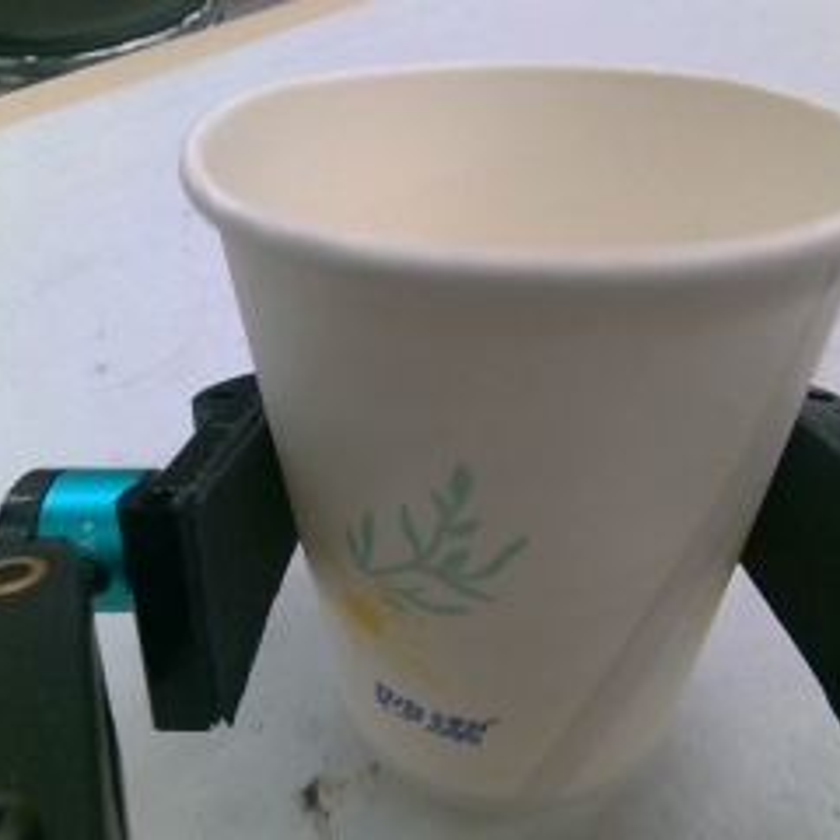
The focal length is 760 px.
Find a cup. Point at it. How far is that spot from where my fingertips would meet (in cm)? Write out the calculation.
Where the fingertips would meet: at (514, 460), depth ≈ 11.2 cm
Cup: at (484, 481), depth ≈ 6.2 cm
Ahead = object depth − fingertip depth = 6.2 − 11.2 = -5.0 cm
Right of the fingertips ≈ -0.7 cm
Down from the fingertips ≈ -0.1 cm
Straight-line distance = √(ahead² + right² + down²) = √((-5.0)² + (-0.7)² + (-0.1)²) = 5.0 cm
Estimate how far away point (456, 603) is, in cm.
7.2
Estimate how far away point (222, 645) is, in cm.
7.8
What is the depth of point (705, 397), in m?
0.06
